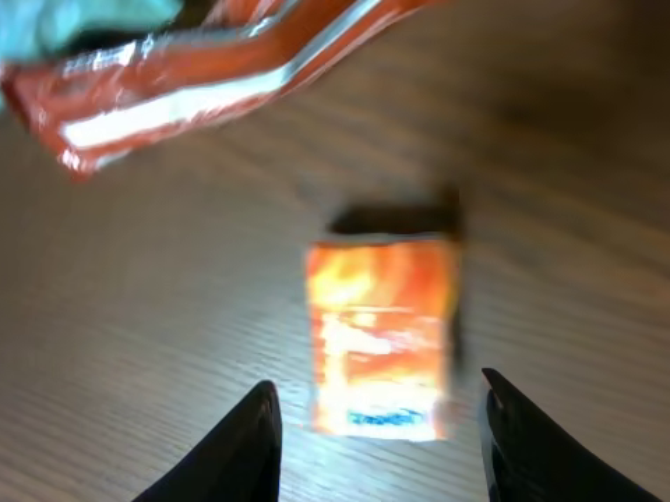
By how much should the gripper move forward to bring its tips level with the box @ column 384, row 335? It's 5.1 cm.
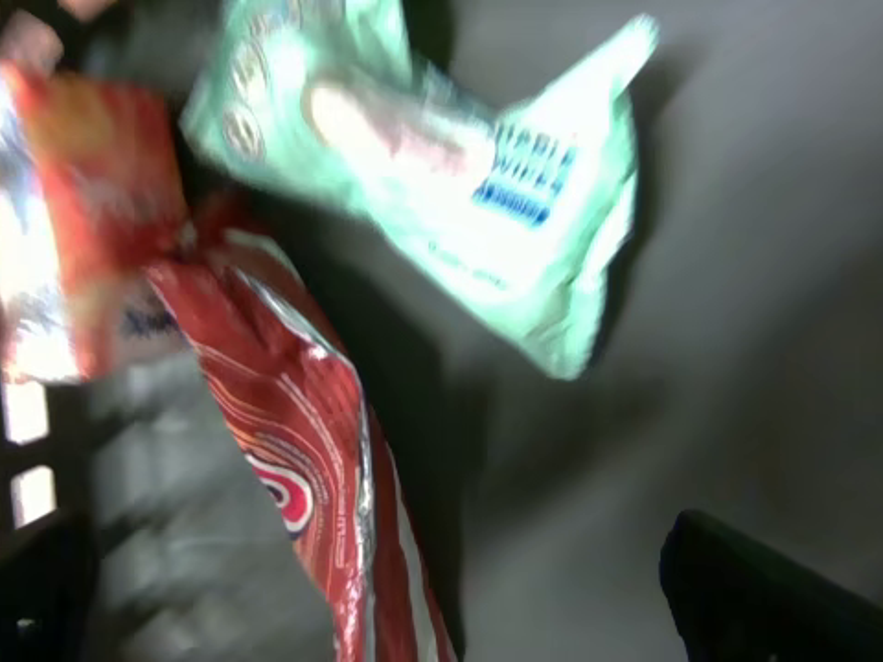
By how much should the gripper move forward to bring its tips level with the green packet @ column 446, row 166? It's 6.8 cm.
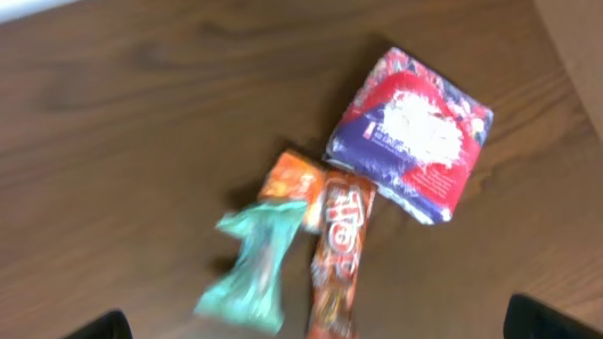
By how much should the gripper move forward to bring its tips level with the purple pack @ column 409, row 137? It's 26.5 cm.
